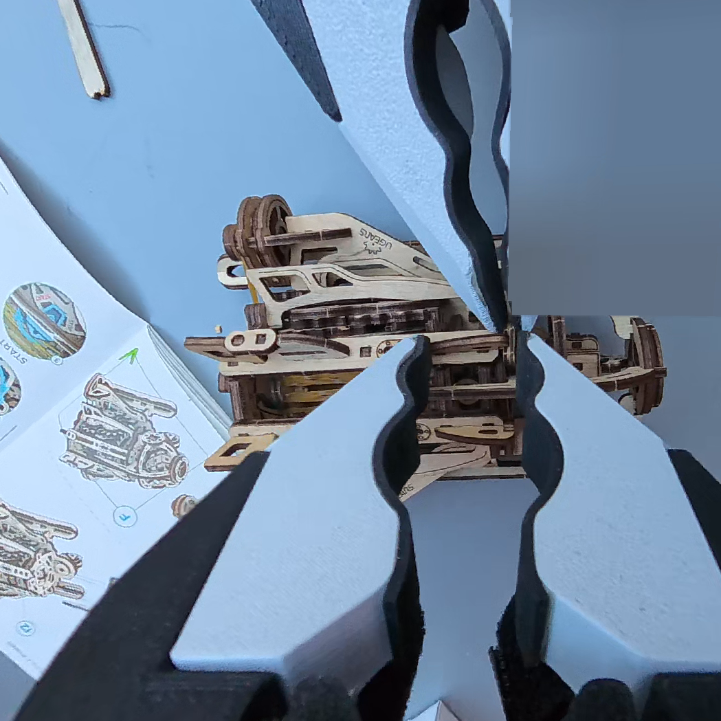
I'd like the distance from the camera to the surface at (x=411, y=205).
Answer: about 13.2 cm
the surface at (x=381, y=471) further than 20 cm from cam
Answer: nope
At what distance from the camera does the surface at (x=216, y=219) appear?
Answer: about 25.1 cm
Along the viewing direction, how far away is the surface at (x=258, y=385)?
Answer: about 18.2 cm
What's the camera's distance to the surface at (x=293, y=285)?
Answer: about 19.3 cm
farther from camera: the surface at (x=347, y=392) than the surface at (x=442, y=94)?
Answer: nope
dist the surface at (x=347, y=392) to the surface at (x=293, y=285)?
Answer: about 8.7 cm
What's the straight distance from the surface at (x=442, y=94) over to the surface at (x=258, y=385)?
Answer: about 9.9 cm
